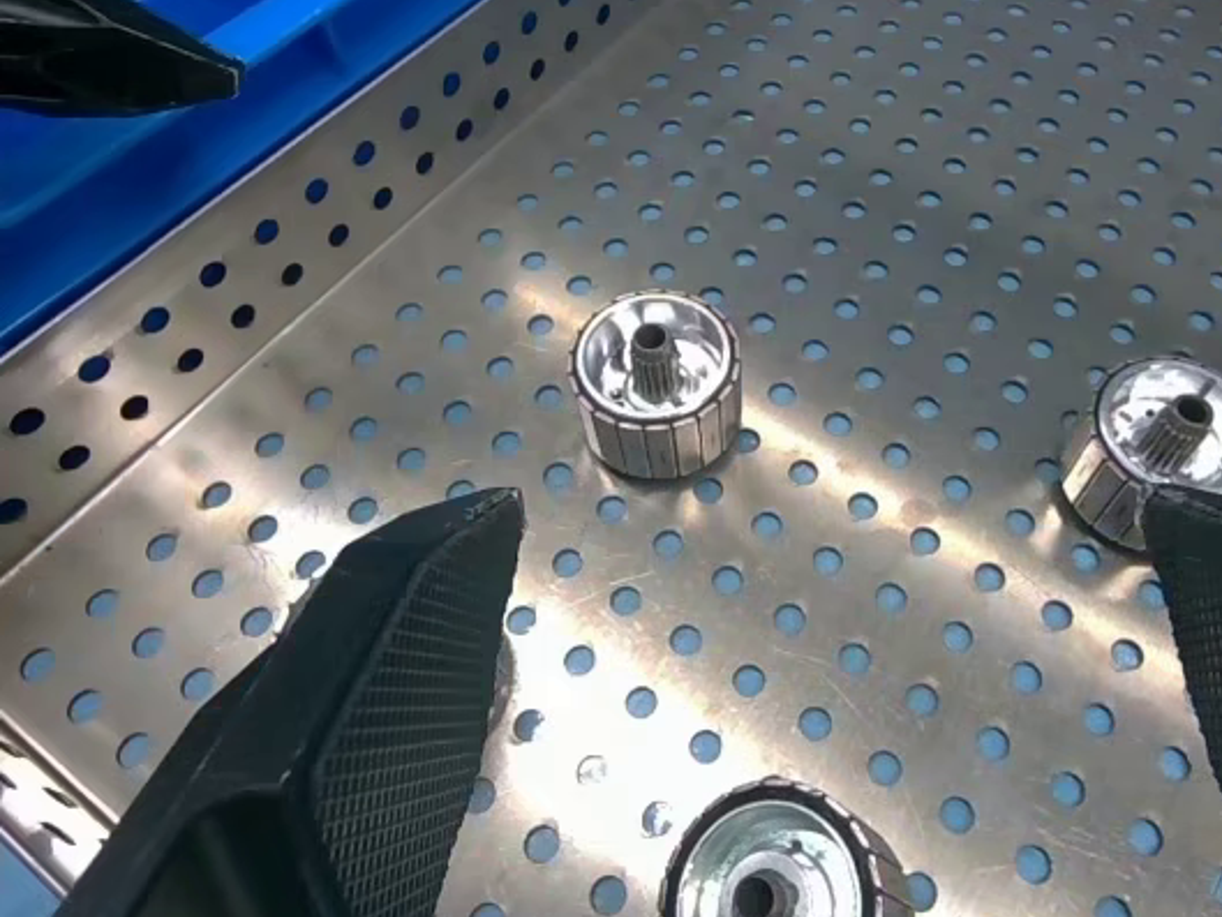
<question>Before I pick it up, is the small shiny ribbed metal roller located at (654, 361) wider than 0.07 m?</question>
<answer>nope</answer>
